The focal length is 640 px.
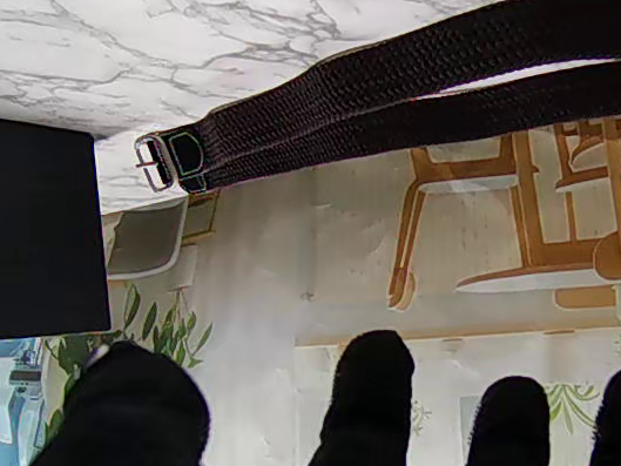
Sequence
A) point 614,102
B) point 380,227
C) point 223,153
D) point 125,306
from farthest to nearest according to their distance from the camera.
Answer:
point 125,306 → point 380,227 → point 223,153 → point 614,102

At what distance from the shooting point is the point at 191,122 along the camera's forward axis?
0.507m

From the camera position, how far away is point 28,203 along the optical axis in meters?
0.502

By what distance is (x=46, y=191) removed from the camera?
20.04 inches

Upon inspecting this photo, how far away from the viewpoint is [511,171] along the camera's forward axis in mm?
704

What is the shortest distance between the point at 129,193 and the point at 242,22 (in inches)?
17.65

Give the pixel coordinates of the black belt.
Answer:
(456,88)

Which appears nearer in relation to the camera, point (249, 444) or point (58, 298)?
point (58, 298)

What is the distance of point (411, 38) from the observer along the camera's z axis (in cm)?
35.0

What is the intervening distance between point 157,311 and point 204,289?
0.337ft

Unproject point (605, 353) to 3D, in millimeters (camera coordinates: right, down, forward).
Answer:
(299, 121, 602)

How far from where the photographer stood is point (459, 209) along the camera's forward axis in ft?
2.404

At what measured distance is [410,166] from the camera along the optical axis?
786mm

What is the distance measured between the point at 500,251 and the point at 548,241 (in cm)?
5.5

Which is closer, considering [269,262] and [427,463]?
[427,463]

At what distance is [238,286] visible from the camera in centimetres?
92.0

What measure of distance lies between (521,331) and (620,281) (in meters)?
0.117

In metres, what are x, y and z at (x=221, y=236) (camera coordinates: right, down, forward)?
(-0.118, 0.009, 0.969)
